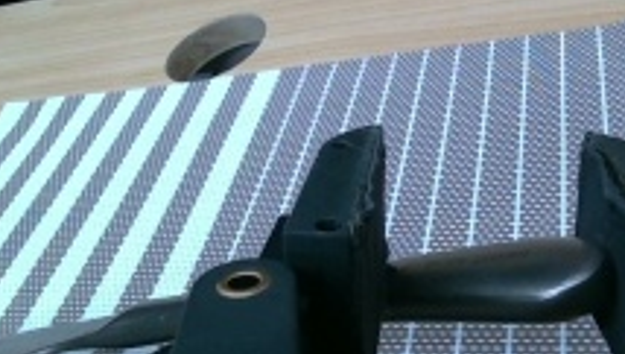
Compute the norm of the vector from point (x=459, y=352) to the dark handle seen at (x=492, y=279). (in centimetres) 6.8 cm
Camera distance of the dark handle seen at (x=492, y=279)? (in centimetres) 9.0 cm
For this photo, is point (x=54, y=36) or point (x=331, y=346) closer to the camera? point (x=331, y=346)
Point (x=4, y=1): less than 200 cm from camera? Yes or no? yes
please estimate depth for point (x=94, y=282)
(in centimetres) 22.4 cm
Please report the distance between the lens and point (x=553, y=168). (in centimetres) 17.7 cm
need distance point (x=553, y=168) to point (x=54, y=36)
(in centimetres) 30.0 cm
